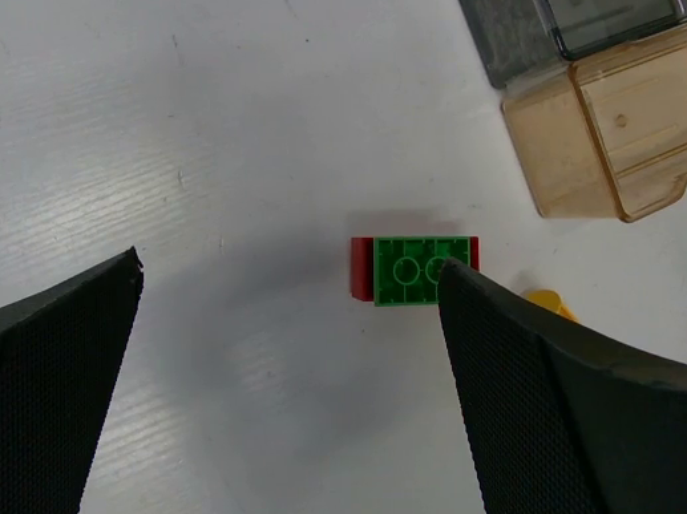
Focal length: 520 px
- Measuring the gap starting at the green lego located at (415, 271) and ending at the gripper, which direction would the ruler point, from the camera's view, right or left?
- left
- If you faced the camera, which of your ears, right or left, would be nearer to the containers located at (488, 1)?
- left
